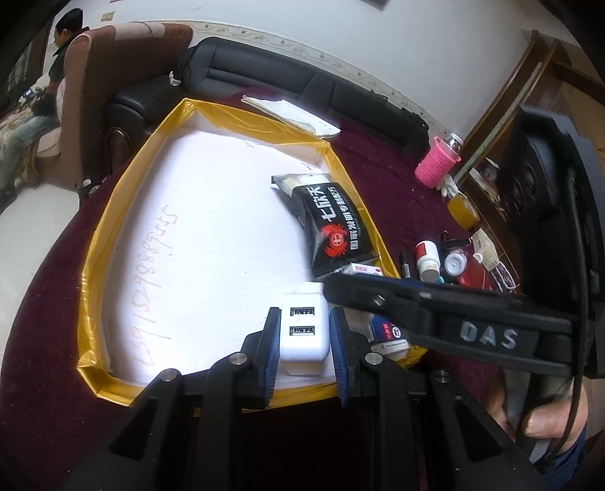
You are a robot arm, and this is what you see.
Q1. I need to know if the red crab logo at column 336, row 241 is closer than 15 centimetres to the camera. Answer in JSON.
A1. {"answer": false}

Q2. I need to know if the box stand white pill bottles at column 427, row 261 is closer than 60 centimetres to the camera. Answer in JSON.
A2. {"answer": true}

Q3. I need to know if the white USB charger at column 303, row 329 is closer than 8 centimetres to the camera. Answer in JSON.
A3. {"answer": false}

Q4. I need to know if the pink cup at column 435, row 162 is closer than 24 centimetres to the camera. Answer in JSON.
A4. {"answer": false}

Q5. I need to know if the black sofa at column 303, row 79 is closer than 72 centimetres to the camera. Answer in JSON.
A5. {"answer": false}

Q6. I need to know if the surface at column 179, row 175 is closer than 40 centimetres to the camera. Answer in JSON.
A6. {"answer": true}

